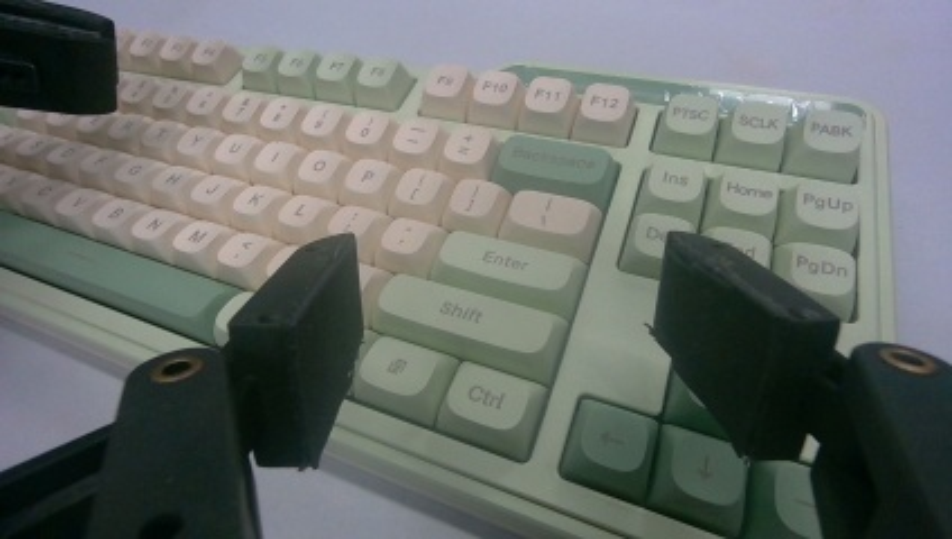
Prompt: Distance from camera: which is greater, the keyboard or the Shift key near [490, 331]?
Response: keyboard

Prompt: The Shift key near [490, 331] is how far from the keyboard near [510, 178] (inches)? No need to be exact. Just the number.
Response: 2

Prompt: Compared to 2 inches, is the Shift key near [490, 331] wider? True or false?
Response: False.

